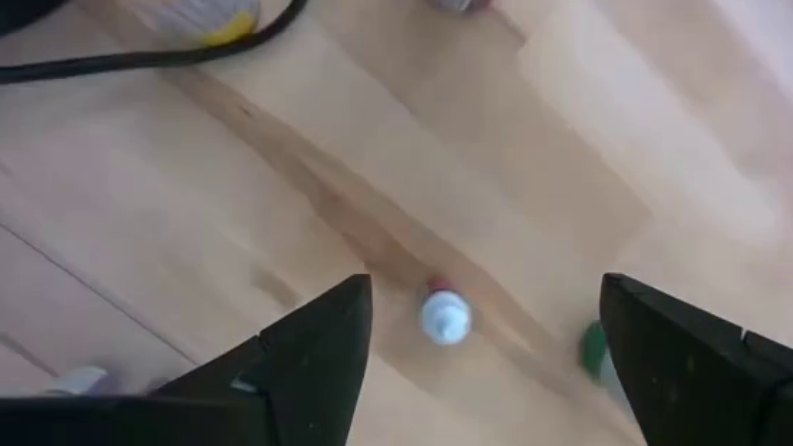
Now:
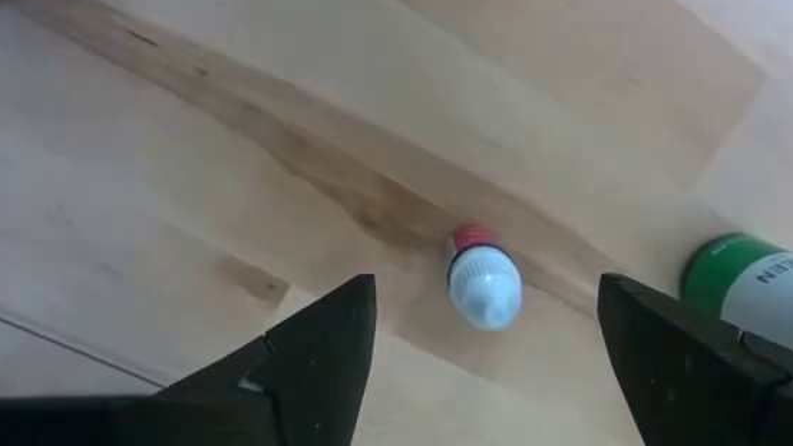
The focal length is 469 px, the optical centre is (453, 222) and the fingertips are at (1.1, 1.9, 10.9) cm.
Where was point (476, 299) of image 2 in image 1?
[440, 320]
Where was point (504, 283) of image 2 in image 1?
[460, 314]
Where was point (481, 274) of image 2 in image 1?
[445, 305]
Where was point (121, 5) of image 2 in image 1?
[242, 91]
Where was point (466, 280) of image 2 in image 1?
[436, 308]
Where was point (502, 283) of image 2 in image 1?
[459, 313]
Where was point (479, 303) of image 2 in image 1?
[442, 322]
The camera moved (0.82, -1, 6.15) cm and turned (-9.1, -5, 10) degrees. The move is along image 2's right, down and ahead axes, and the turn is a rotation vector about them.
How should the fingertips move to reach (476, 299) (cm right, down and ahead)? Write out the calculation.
In image 1: (440, 320)
Lens distortion: small
With the camera's turn undone = (440, 320) rotated by (9.1, 5, -10) degrees = (491, 242)
Disparity in y = 242 - 299 = -57 px
Pixels from centre = 242 - 222 = 20 px
Depth = (focal length × move down - pixels from centre × move ahead) / disparity = (469 × (-1) - 20 × 6.15) / (-57) = (-469 - 123) / (-57) = -592 / (-57) = 10.4 cm
Right of the camera = (x - centre x) × depth / focal length = (476 - 453) × 10.4 / 469 = 0.5 cm
Down from the camera = (y - centre y) × depth / focal length = (299 - 222) × 10.4 / 469 = 1.7 cm
From the fingertips = (right, down, depth) - fingertips = (0.5, 1.7, 10.4) - (1.1, 1.9, 10.9) = (-0.6, -0.2, -0.5) cm
Would closing now pinch that exact spot? yes
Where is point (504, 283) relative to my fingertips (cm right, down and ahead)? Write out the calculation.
In image 1: (460, 314)
Lens distortion: small
With the camera's turn undone = (460, 314) rotated by (9.1, 5, -10) degrees = (510, 233)
Disparity in y = 233 - 283 = -50 px
Pixels from centre = 233 - 222 = 11 px
Depth = (focal length × move down - pixels from centre × move ahead) / disparity = (469 × (-1) - 11 × 6.15) / (-50) = (-469 - 67.65) / (-50) = -536.65 / (-50) = 10.7 cm
Right of the camera = (x - centre x) × depth / focal length = (504 - 453) × 10.7 / 469 = 1.2 cm
Down from the camera = (y - centre y) × depth / focal length = (283 - 222) × 10.7 / 469 = 1.4 cm
From the fingertips = (right, down, depth) - fingertips = (1.2, 1.4, 10.7) - (1.1, 1.9, 10.9) = (0.1, -0.5, -0.2) cm
Would closing now pinch that exact spot? yes
